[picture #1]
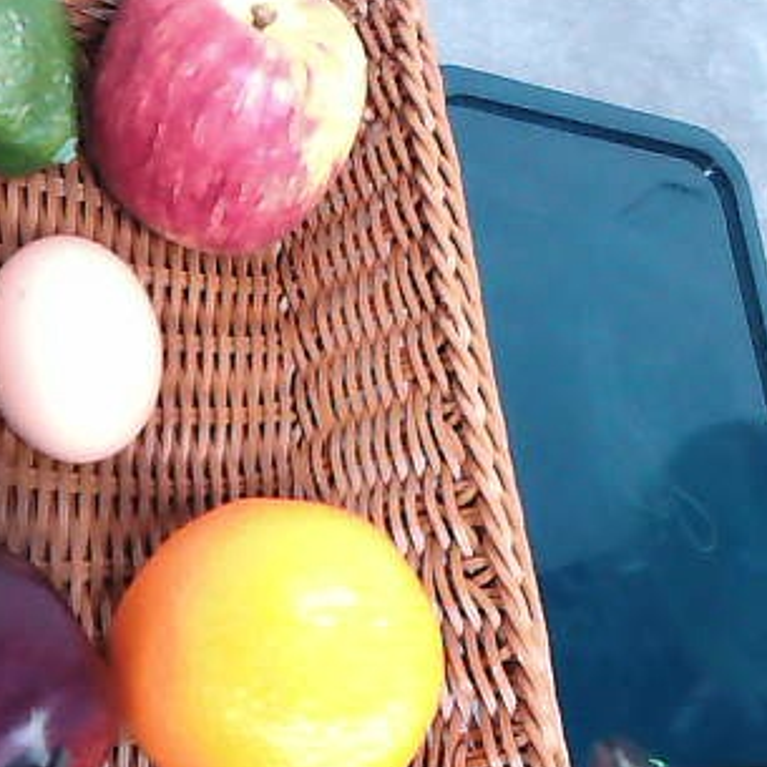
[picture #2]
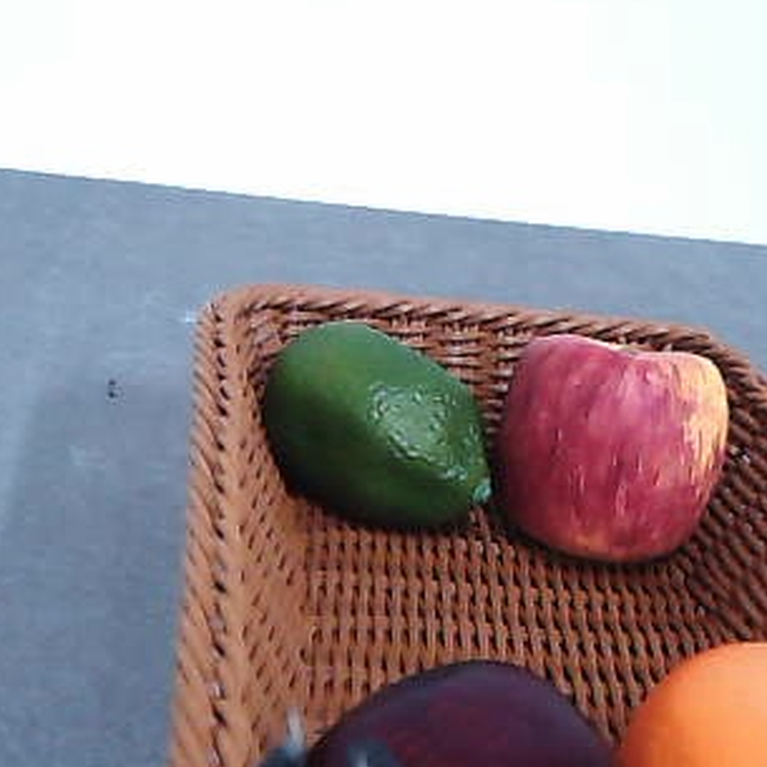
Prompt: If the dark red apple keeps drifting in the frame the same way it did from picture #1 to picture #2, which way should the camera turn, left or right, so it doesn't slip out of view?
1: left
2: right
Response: 2

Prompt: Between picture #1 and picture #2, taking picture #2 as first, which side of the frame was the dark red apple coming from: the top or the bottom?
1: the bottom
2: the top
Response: 1

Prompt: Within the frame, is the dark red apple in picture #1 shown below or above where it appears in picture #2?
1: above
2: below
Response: 1

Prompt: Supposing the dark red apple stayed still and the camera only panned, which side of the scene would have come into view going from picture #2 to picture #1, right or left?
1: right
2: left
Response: 1

